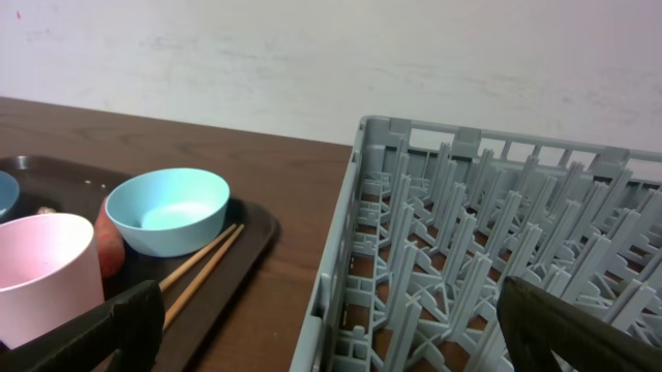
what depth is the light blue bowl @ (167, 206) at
I'd say 38.6 centimetres.
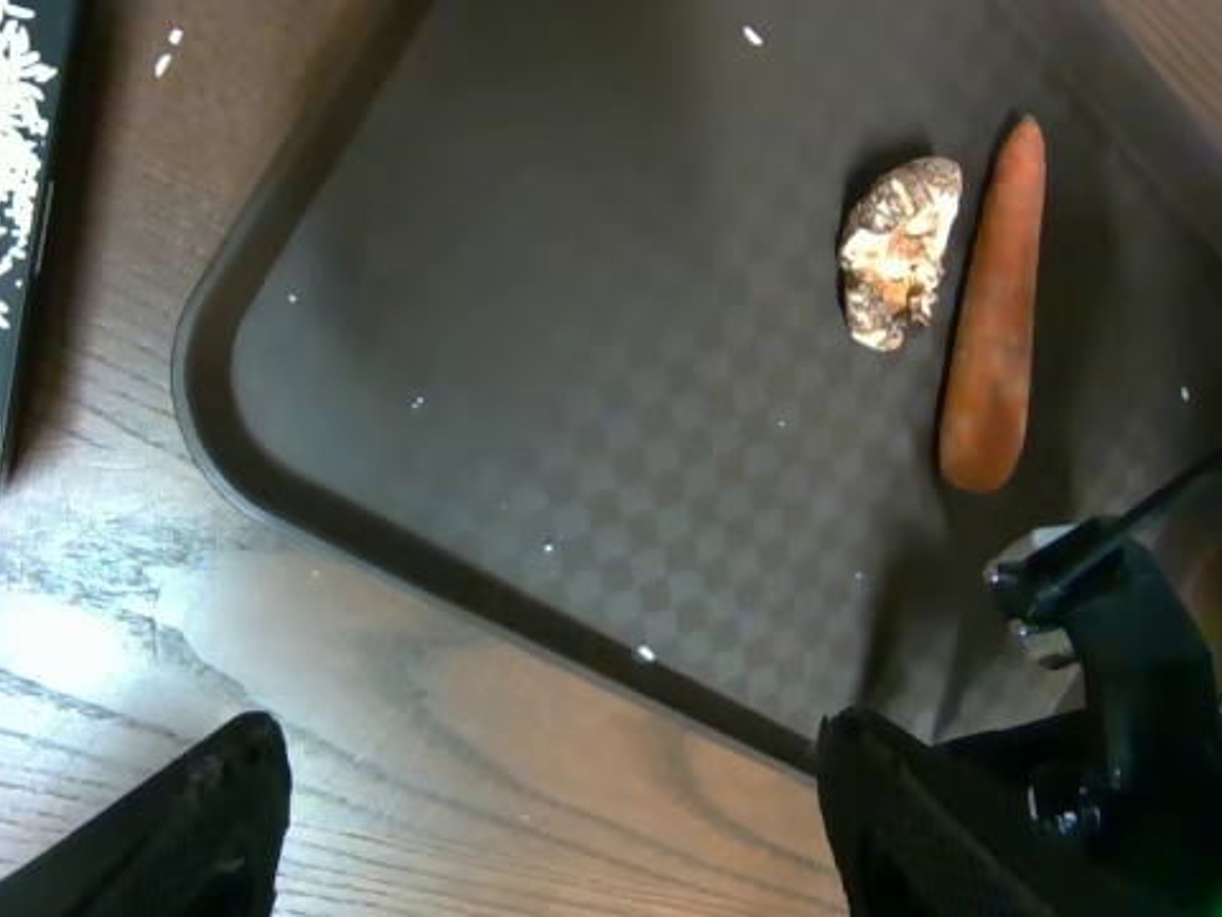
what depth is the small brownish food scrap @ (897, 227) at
I'd say 28.1 centimetres.
